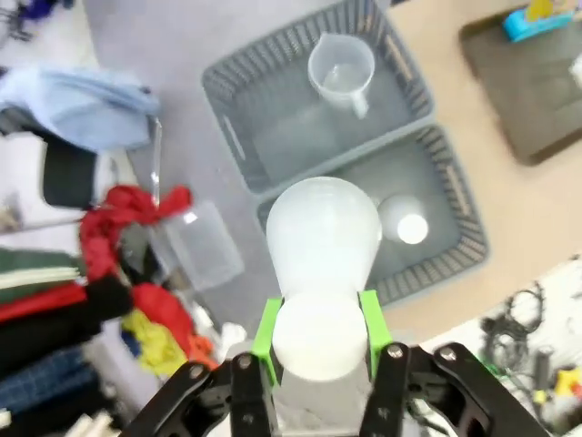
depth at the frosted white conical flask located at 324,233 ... 0.170 m.
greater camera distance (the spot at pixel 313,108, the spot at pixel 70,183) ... The spot at pixel 70,183.
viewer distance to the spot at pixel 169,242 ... 1.634 m.
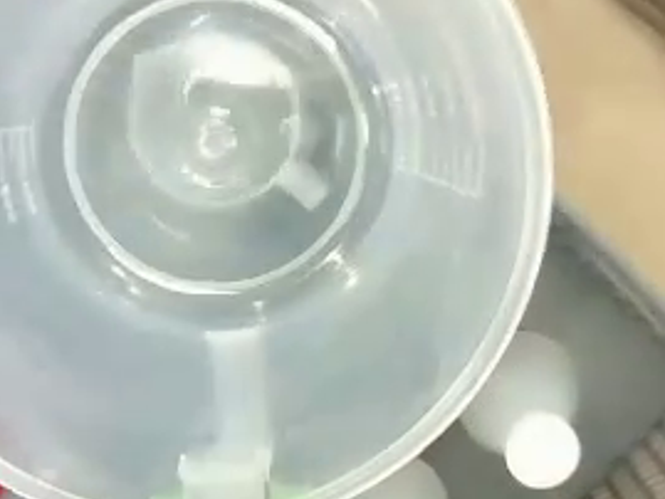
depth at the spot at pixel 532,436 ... 0.463 m.
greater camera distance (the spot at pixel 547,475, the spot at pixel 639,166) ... The spot at pixel 639,166.
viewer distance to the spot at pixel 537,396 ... 0.513 m.
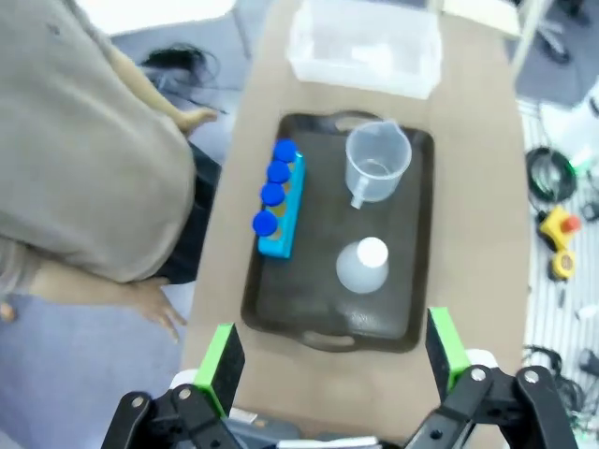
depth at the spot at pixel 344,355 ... 0.526 m.
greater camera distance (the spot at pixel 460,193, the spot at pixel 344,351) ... The spot at pixel 460,193.
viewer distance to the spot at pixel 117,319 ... 1.456 m.
